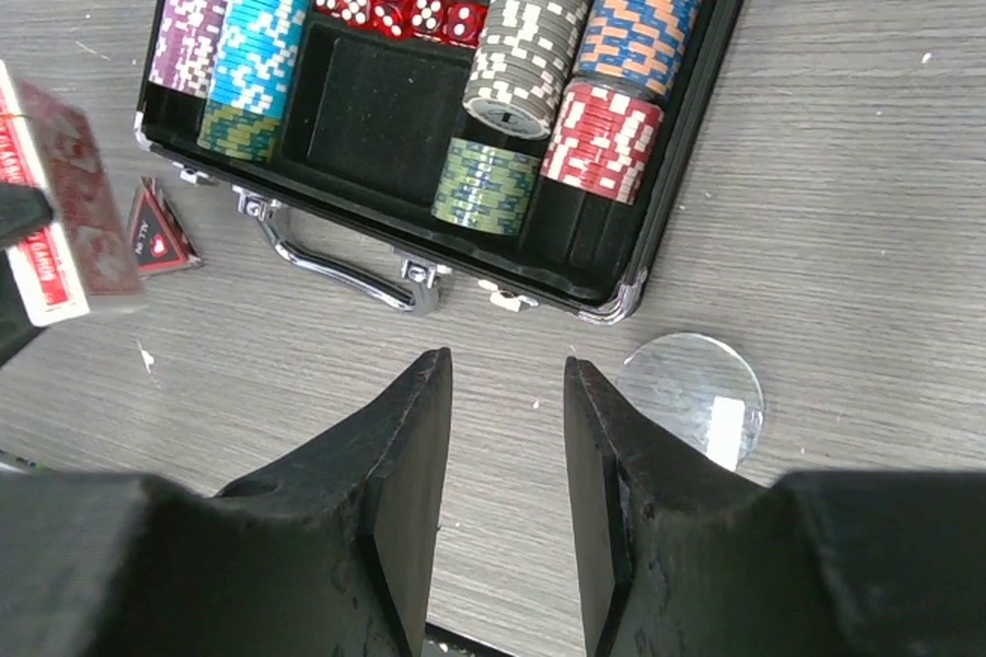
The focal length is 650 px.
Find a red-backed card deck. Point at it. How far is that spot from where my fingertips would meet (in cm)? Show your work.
Where the fingertips would meet: at (502, 371), depth ~ 14.9 cm
Red-backed card deck: at (30, 140), depth ~ 21.9 cm
Forward = object depth - fingertip depth = 21.9 - 14.9 = 7.0 cm
Right of the fingertips ~ -16.1 cm
Down from the fingertips ~ -7.0 cm
Distance = sqrt(forward**2 + right**2 + down**2) = sqrt(7.0**2 + (-16.1)**2 + (-7.0)**2) = 18.9 cm
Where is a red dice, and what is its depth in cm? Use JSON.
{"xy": [466, 15], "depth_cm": 28.5}
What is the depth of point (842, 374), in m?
0.258
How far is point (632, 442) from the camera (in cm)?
9.3
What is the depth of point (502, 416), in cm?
31.8
